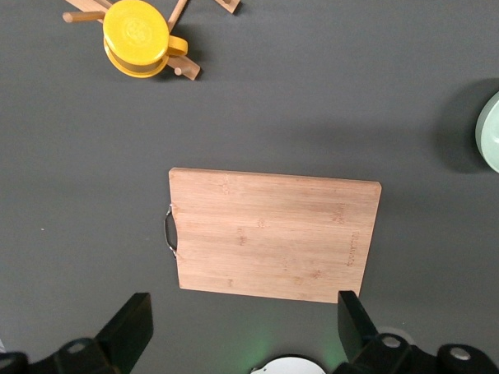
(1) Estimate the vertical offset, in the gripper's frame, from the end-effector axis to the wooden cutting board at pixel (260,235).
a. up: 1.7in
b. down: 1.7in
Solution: b
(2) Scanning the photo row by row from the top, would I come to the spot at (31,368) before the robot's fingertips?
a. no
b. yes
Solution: a
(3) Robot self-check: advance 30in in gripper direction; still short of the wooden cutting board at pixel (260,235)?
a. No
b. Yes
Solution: a
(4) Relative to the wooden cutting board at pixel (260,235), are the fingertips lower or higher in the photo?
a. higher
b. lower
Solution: b
